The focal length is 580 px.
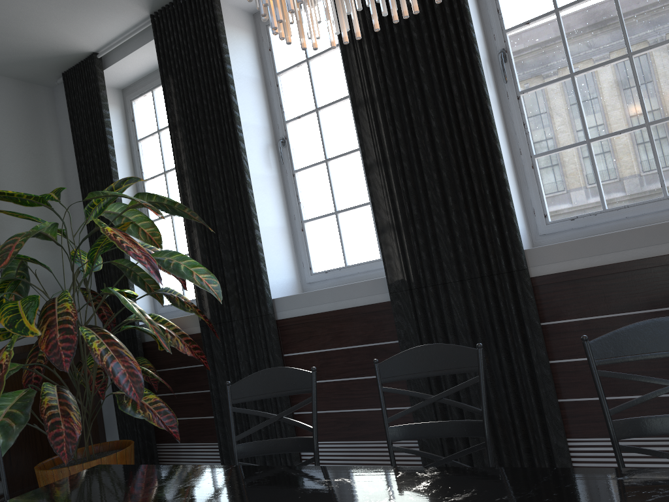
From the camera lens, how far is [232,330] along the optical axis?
3.63 meters

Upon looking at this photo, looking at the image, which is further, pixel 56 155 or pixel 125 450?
pixel 56 155

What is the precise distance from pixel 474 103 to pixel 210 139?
175 centimetres

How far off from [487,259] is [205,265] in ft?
6.17

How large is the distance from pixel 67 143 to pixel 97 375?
1954 mm

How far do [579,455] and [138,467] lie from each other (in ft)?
6.12

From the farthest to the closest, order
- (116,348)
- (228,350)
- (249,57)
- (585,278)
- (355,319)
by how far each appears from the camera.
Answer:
1. (249,57)
2. (228,350)
3. (355,319)
4. (116,348)
5. (585,278)

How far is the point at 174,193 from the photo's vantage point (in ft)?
15.1

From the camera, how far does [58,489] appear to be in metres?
1.97

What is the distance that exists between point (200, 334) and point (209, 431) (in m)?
0.65

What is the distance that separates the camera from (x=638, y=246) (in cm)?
243

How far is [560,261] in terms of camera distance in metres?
2.61

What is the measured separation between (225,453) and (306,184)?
1.80m

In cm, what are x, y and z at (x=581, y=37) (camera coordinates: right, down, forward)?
(123, -95, 288)

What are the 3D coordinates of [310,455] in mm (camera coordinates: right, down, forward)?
(-144, 1345, 3414)

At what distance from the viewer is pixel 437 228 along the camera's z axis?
285cm

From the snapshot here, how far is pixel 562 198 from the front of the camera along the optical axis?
2938 millimetres

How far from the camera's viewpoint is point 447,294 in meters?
2.85

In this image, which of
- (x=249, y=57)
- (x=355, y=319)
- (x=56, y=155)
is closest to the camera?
(x=355, y=319)

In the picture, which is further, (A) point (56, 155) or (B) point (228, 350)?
(A) point (56, 155)

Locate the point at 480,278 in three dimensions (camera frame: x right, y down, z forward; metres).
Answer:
(0.69, 0.24, 2.75)

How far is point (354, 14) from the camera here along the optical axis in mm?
1205
